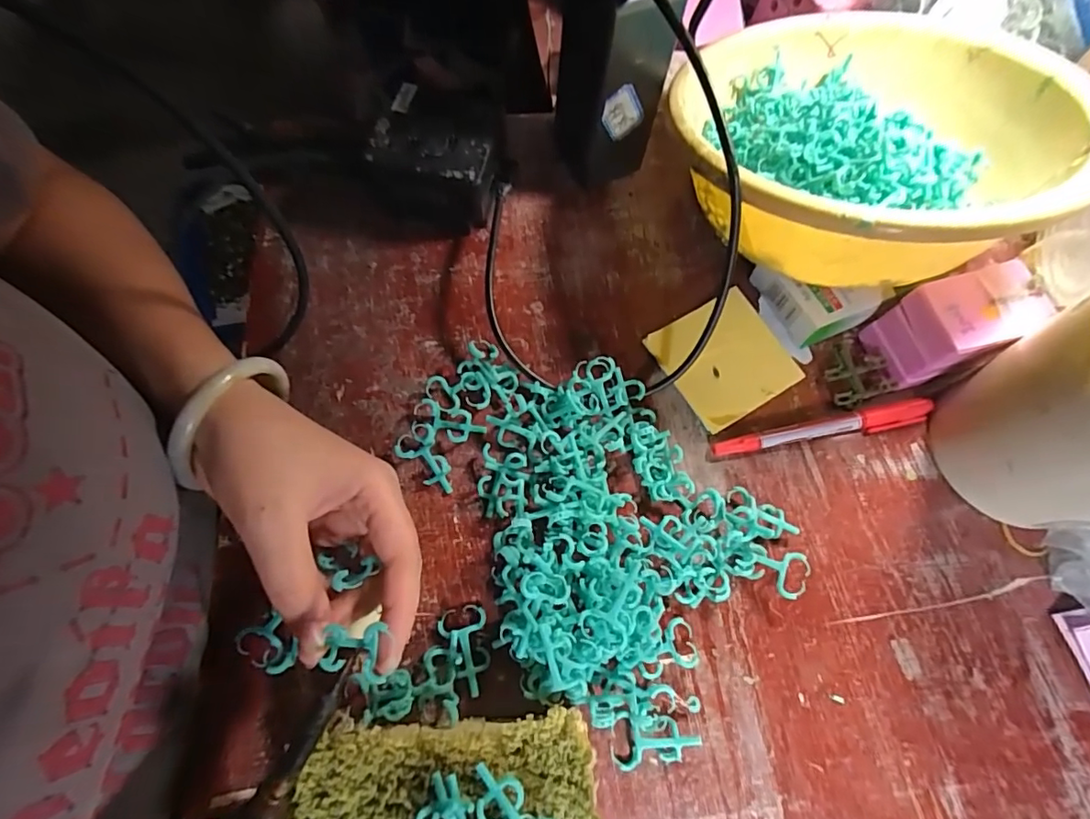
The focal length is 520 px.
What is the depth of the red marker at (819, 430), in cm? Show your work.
Edges: (712, 456), (934, 407)
True size parallel to the image plane ≈ 13.8 cm
Size in pixels = sqrt((934 - 712)^2 + (456 - 407)^2) = 227 px
Depth = focal length * true size / size in pixels = 520 * 13.8 / 227 = 31.6 cm
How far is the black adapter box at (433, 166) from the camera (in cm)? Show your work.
Edges: (368, 137), (501, 173)
True size parallel to the image plane ≈ 9.2 cm
Size in pixels = sqrt((501 - 368)^2 + (173 - 137)^2) = 138 px
Depth = focal length * true size / size in pixels = 520 * 9.2 / 138 = 34.7 cm
